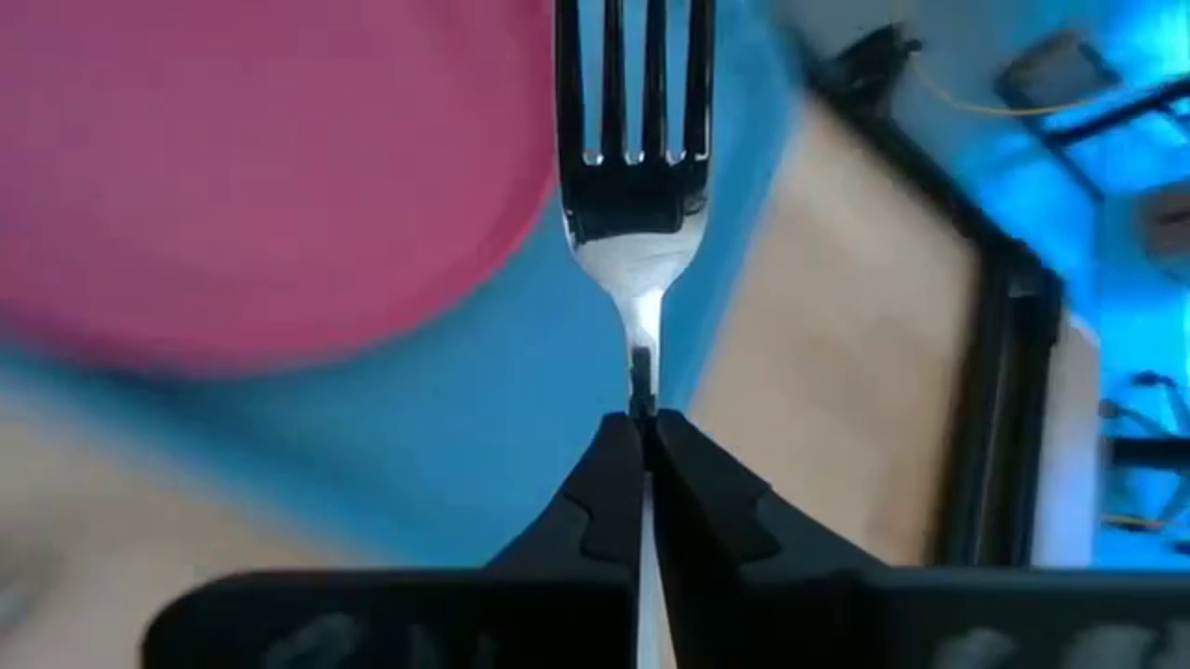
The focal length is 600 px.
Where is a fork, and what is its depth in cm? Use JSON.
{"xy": [634, 196], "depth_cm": 10.4}
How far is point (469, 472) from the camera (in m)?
0.235
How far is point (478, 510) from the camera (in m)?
0.233
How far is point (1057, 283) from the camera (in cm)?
42.5
